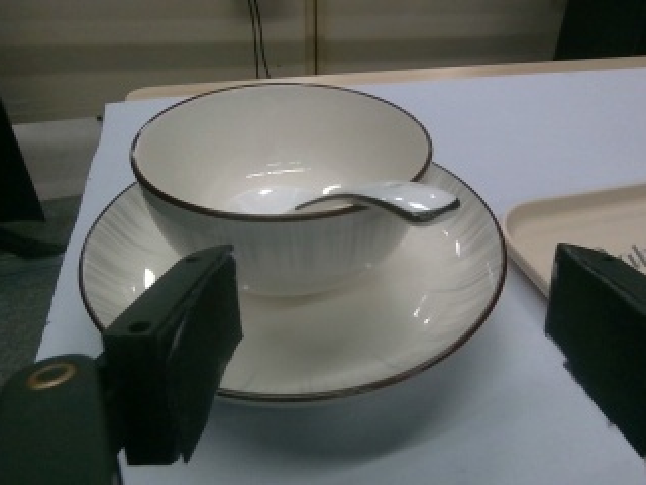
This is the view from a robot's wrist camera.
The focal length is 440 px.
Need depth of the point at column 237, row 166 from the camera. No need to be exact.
22 centimetres
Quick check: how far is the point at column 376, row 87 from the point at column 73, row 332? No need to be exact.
34 centimetres
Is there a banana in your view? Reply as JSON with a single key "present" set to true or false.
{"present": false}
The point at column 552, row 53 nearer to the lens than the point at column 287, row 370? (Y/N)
N
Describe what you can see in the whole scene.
A cream bowl with a dark brown rim sits on a matching wide, shallow dish, and a shiny spoon rests in the bowl with its handle over the edge. Part of a beige tray-like object with dark lettering is at the right, and the dark jaws of my gripper are in the foreground. Behind the table is a plain wall with a couple of dark cables hanging down.
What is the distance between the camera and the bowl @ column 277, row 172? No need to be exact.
22 centimetres
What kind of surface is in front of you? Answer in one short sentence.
It is a flat table with a pale, whitish-blue top.
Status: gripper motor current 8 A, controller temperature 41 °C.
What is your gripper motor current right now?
8 A
